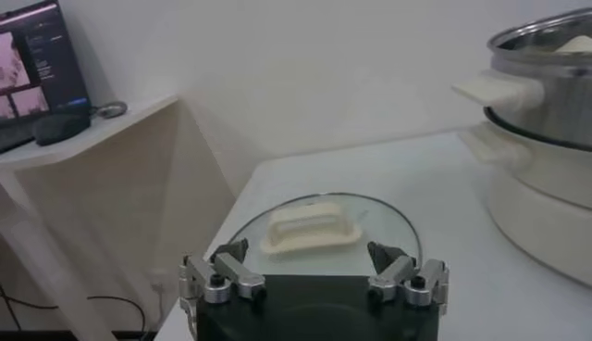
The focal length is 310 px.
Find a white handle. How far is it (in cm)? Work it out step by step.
Pixel: (310, 227)
Edges: (266, 232), (354, 220)
Apparent size = sqrt((354 - 266)^2 + (232 - 220)^2) = 89 px
Real size ≈ 11.8 cm
Depth = focal length * real size / apparent size = 310 * 11.8 / 89 = 41.1 cm
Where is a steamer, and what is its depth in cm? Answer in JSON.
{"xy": [546, 103], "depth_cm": 24.8}
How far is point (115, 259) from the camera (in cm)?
104.0
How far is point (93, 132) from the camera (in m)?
0.527
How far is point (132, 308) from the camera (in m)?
1.143
